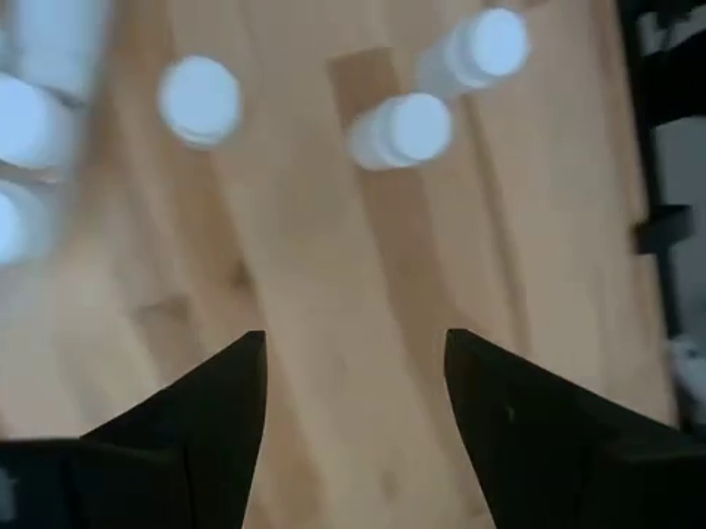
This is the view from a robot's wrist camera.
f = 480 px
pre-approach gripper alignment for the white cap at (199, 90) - Left 6.8 cm and up 5.8 cm
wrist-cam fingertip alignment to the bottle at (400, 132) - Right 3.4 cm and up 3.7 cm
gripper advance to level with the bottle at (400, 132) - 16.9 cm
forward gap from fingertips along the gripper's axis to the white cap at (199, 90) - 14.8 cm
